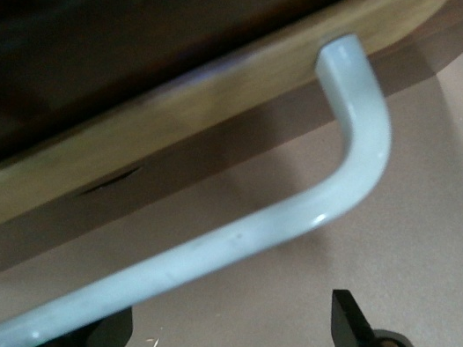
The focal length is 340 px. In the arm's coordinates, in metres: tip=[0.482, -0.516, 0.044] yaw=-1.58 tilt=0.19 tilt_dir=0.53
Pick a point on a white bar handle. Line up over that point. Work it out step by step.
White bar handle: pixel (232, 246)
Going straight down, the gripper lands at: (244, 283)
Error right in the picture ≈ 0.018 m, after correcting for the viewing angle (in raw pixels, the point is left of the landing spot)
Error up in the picture ≈ 0.041 m
Picture right, in the arm's axes = (cos(yaw), sin(yaw)) = (cos(-1.58), sin(-1.58)) = (-0.009, -1.000)
Picture up, in the arm's axes = (-sin(yaw), cos(yaw)) = (1.000, -0.009)
Move = error right × picture right + error up × picture up = 0.018 × (-0.009, -1.000) + 0.041 × (1.000, -0.009) = (0.041, -0.018) m
New position = tip + move = (0.482, -0.516) + (0.041, -0.018) = (0.523, -0.534) m
Distance to move = √(0.041² + (-0.018)²) = 0.045 m
Lined up to begin with (within 0.02 m)? 0.045 ≥ 0.02, so no
